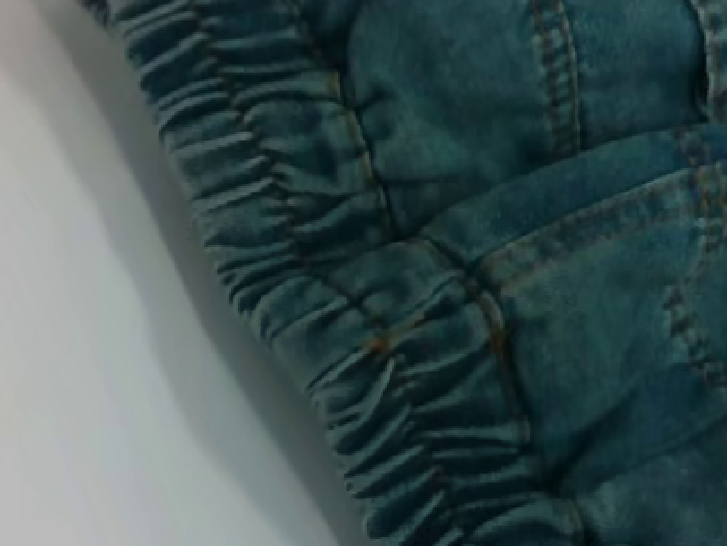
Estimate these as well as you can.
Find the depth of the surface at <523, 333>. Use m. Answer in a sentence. The surface at <523, 333> appears at a camera distance of 0.244 metres.
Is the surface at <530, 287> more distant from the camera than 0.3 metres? Nope.
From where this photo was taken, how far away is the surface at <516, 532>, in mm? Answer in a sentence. In camera coordinates, the surface at <516, 532> has a depth of 228 millimetres.
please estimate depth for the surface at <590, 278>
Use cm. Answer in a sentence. From the viewpoint of this photo, the surface at <590, 278> is 25.4 centimetres away.
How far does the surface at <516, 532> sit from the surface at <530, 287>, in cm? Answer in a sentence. The surface at <516, 532> lies at a distance from the surface at <530, 287> of about 5.6 centimetres.
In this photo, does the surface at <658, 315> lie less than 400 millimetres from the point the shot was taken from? Yep.
